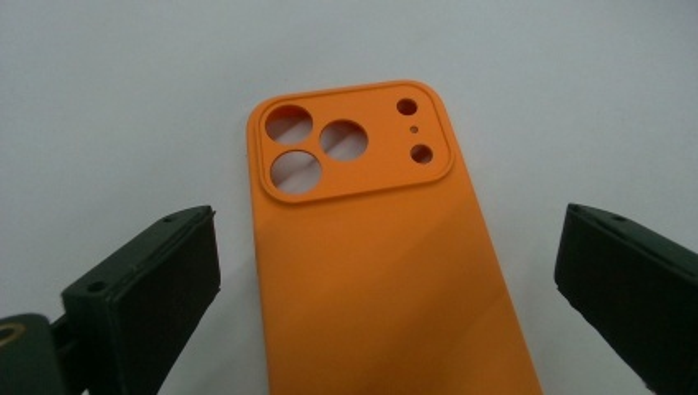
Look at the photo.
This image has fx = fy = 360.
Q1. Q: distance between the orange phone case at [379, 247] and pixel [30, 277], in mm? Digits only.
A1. 115

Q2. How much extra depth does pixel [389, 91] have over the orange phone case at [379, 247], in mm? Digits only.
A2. 22

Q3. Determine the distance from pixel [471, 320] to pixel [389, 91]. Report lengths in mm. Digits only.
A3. 85

